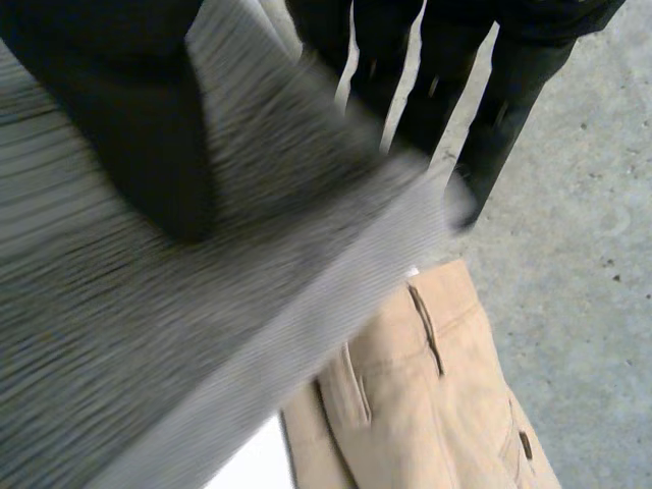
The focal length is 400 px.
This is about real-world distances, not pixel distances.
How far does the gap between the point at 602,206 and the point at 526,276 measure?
12.0cm

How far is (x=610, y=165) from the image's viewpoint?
1.482 ft

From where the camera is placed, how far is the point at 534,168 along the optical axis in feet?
1.56

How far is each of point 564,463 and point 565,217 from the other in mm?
375

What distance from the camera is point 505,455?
0.21 m

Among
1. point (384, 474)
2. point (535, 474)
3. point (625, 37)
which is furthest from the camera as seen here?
point (625, 37)

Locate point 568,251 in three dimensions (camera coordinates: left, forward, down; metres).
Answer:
(-0.305, 0.493, 0.012)

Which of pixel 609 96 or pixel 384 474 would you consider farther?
pixel 609 96

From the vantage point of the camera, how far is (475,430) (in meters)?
0.20

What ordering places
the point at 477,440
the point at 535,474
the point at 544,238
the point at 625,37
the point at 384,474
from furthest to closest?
the point at 544,238 > the point at 625,37 > the point at 535,474 > the point at 477,440 > the point at 384,474

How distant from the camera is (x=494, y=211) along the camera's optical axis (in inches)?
19.83

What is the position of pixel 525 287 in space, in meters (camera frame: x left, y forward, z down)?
(-0.265, 0.523, 0.061)

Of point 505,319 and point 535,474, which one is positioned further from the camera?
point 505,319

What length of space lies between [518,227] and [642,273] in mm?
152

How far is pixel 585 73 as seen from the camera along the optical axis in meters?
0.43

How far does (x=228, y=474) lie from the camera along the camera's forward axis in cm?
15.0

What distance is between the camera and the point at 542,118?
45.7cm

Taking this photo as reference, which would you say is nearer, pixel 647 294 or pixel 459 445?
pixel 459 445

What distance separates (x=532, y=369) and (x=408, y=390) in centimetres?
47.9

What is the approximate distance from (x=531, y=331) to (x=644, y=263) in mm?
154

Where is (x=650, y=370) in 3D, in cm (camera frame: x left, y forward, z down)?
(-42.1, 51.0, 16.6)

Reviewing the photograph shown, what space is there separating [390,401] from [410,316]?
4.6cm

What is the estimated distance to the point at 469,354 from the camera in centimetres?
23.6
